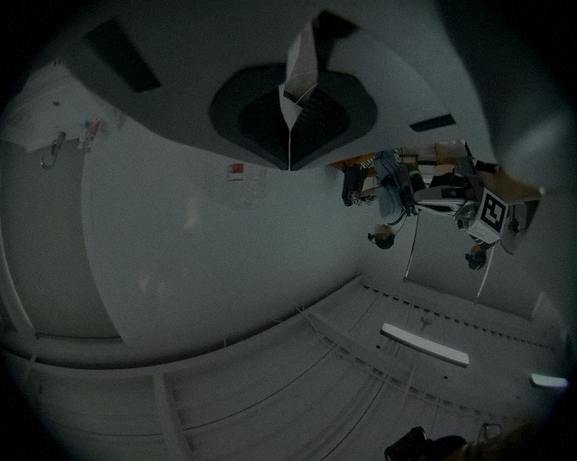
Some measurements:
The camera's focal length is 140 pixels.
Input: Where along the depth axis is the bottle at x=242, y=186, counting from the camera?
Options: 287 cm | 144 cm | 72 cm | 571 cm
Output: 72 cm
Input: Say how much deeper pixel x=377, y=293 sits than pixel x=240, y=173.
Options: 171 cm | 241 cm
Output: 171 cm
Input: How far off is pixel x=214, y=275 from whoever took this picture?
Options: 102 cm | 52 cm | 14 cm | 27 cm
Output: 102 cm
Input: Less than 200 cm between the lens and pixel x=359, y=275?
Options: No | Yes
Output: No
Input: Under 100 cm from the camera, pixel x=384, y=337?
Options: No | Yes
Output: No
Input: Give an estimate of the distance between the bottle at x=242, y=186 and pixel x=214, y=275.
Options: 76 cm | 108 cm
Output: 76 cm
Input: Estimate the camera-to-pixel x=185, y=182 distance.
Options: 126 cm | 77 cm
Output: 77 cm
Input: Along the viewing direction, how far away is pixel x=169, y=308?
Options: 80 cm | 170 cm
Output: 80 cm
